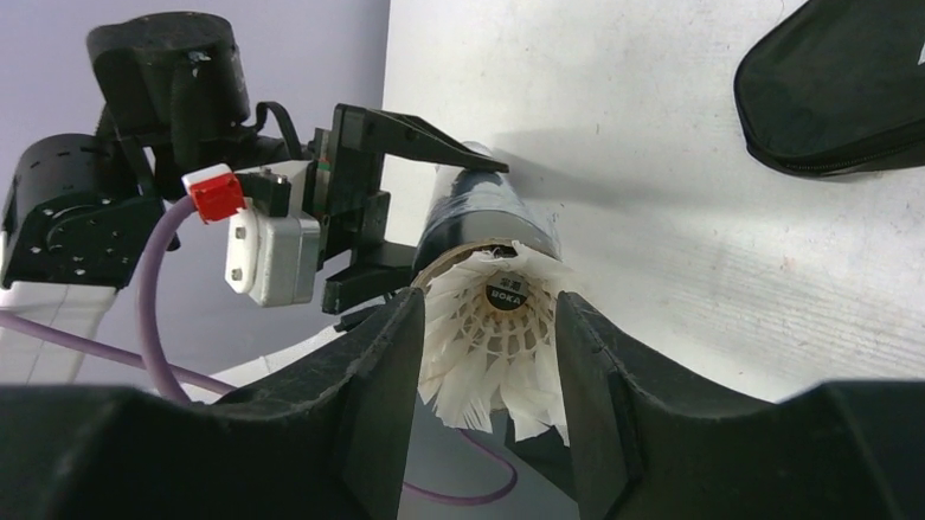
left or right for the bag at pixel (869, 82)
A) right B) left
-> A)
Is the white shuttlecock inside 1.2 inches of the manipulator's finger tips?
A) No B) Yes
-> A)
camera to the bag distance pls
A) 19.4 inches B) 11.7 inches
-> B)
